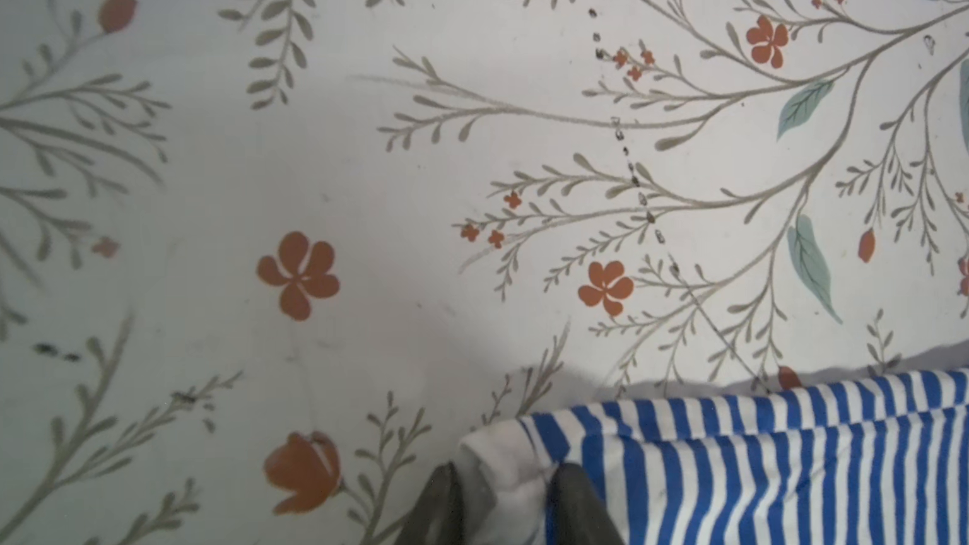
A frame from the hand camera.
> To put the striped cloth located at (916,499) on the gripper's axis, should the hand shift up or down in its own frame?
Shift down.
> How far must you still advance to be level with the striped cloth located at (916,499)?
Roughly 0.7 inches ahead of the tips.
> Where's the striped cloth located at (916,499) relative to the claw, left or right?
Looks like right.
